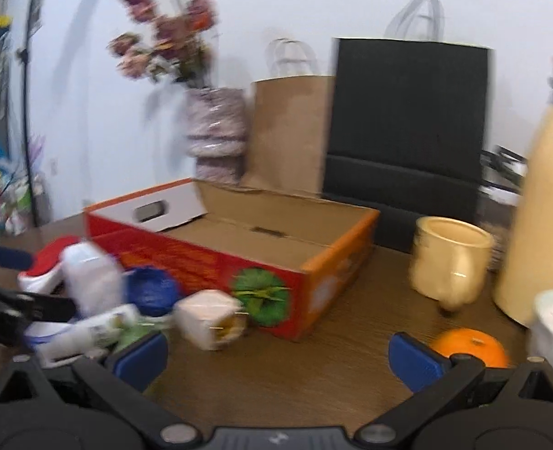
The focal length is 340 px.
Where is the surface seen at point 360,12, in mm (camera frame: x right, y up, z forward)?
(156, 407, 540)

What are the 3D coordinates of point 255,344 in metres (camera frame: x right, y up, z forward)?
(-0.019, -0.103, 0.281)

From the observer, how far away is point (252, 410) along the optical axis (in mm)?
210

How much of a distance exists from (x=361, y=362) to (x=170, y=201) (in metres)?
0.40

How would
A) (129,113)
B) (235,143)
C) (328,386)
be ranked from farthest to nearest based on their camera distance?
(129,113)
(235,143)
(328,386)

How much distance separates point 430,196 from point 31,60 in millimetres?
2282

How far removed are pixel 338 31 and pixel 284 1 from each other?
0.15 meters

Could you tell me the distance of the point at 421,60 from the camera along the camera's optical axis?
41.8 centimetres

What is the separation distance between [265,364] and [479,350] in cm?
16.6

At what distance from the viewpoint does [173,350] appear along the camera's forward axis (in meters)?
0.27

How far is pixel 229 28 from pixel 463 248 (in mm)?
702

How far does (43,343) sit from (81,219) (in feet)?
1.43

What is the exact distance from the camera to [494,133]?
0.47 meters

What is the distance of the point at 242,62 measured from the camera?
2.347 feet

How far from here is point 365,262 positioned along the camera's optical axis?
1.484ft

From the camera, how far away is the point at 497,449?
0.132 feet

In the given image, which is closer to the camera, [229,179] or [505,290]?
[505,290]

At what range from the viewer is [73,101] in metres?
1.25

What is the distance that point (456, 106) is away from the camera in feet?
1.32

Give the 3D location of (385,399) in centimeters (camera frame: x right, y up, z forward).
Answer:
(8.1, -12.8, 21.9)

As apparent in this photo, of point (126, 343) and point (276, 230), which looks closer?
point (126, 343)

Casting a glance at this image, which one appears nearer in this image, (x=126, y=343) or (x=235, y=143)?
(x=126, y=343)

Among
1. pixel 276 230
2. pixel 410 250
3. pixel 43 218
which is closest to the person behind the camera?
pixel 410 250
